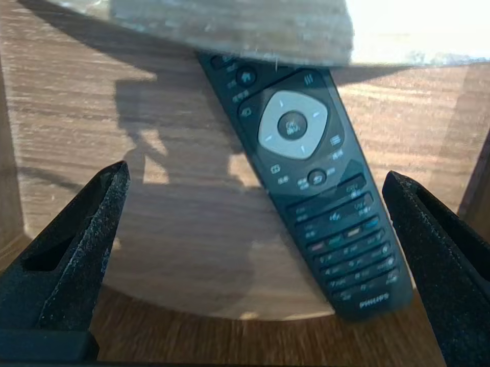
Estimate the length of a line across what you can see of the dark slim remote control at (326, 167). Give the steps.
Actual span ~ 4.7 cm
Opposite edges: (270, 196), (361, 150)
Span in the image = sqrt((361 - 270)**2 + (196 - 150)**2) = 102 px
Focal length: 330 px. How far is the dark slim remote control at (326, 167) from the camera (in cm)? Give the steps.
Distance from the camera = focal length * actual span / span in the image = 330 * 4.7 / 102 = 15.2 cm
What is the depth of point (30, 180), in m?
0.184
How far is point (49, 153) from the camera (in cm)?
17.8
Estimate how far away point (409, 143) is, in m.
0.173
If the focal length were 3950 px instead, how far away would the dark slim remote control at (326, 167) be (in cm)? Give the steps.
Distance from the camera = focal length * actual span / span in the image = 3950 * 4.7 / 102 = 182.0 cm
